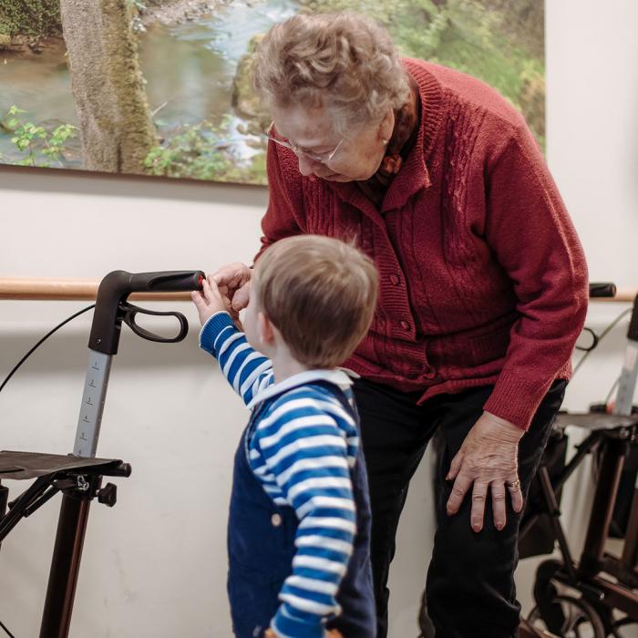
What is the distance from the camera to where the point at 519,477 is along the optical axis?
1149mm

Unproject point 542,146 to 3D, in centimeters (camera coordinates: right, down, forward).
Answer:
(64, -49, 206)

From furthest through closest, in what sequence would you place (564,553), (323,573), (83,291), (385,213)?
(564,553) > (83,291) > (385,213) > (323,573)

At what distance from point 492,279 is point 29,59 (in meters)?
0.94

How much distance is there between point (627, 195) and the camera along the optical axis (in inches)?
88.4

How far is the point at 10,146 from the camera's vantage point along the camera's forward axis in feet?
4.41

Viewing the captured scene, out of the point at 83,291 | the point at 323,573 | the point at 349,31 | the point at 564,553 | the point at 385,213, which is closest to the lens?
the point at 323,573

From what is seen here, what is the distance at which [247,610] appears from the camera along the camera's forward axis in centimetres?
85

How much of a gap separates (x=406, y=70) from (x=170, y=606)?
50.1 inches

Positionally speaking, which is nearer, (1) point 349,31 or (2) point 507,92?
(1) point 349,31

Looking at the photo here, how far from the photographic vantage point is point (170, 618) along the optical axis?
1.65 metres

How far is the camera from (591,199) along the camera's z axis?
2.18m

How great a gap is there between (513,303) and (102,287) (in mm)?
652

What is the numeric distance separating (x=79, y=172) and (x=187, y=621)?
104 centimetres

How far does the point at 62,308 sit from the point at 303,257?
806mm

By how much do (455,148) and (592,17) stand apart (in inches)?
55.2

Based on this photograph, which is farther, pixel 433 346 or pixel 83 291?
pixel 83 291

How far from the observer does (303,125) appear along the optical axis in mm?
938

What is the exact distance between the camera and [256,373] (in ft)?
3.34

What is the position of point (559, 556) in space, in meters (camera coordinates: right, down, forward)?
(0.76, 0.75, 2.27)

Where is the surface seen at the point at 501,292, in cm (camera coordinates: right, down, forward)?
(29, -4, 114)

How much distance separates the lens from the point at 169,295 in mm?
1455

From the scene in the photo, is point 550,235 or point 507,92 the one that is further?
point 507,92
